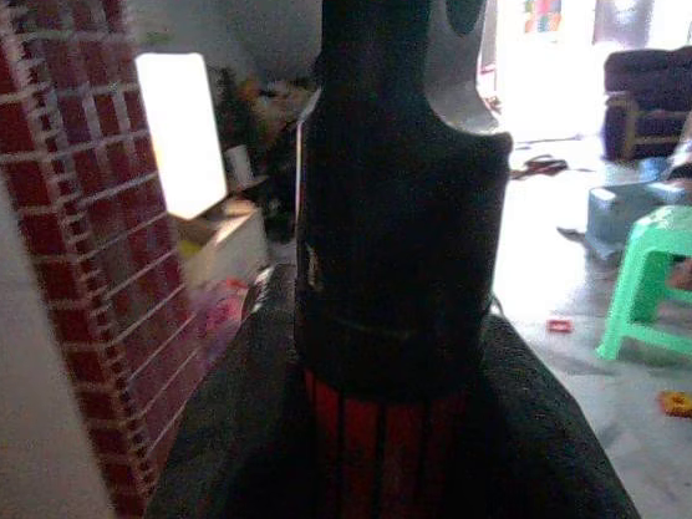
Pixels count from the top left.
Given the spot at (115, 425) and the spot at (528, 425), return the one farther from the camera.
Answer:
The spot at (115, 425)
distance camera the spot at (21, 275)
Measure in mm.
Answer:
About 463 millimetres
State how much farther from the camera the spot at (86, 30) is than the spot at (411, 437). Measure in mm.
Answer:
About 391 millimetres
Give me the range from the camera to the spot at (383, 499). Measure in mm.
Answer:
About 64 millimetres
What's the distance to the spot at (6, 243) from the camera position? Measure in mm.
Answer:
About 450 millimetres
